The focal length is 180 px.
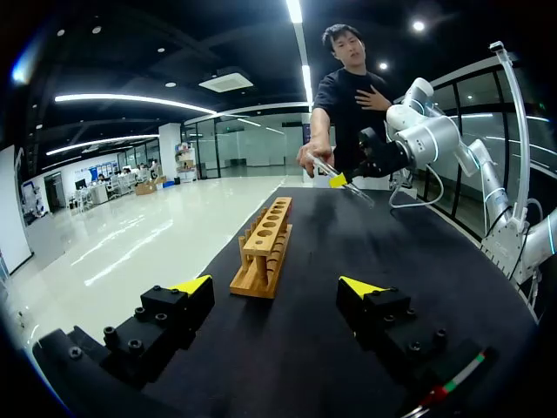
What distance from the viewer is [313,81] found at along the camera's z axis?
3.343 m

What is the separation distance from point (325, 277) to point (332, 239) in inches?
5.61

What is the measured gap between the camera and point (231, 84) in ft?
10.166

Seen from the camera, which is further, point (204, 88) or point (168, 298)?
point (204, 88)

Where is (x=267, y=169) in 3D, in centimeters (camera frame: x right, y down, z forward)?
(-46.6, -134.1, 558.1)

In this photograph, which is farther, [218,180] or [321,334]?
[218,180]

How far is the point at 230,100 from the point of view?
174.07 inches

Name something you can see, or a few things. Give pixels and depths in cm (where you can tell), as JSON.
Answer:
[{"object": "tube", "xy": [356, 189]}, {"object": "rack", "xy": [265, 248], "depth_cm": 22.6}]

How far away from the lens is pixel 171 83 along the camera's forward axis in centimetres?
268.3

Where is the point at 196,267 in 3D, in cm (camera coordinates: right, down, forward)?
(-89.5, 57.2, 169.1)

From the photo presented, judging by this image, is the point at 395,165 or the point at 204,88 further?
the point at 204,88

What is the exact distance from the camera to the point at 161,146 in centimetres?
535.9

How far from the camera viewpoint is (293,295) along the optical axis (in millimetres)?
257

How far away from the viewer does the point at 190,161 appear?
5660 millimetres

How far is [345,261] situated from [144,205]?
16.961ft

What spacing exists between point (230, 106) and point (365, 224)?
5.870 metres

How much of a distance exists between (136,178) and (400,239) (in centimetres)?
717.3

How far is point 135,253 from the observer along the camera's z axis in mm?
1836
